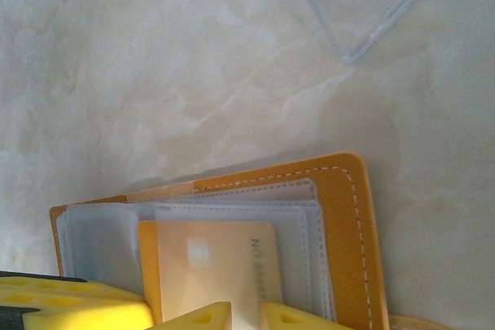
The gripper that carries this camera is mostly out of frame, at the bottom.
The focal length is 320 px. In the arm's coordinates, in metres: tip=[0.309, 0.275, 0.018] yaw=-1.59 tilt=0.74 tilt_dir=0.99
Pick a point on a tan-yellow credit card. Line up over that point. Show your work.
Tan-yellow credit card: at (211, 260)
Spot straight below the gripper: (253, 316)
Gap right in the image ≈ -0.014 m
Gap up in the image ≈ 0.015 m
Image right, in the arm's axes = (cos(yaw), sin(yaw)) = (cos(-1.59), sin(-1.59)) = (-0.019, -1.000)
Image up, in the arm's axes = (-sin(yaw), cos(yaw)) = (1.000, -0.019)
Move = gap right * image right + gap up * image up = -0.014 * (-0.019, -1.000) + 0.015 * (1.000, -0.019) = (0.015, 0.014) m
Goal = tip + move = (0.309, 0.275) + (0.015, 0.014) = (0.324, 0.289) m
Distance to move = sqrt(0.015^2 + 0.014^2) = 0.021 m
Lined up before moving (within 0.02 m)? 0.021 >= 0.02, so no
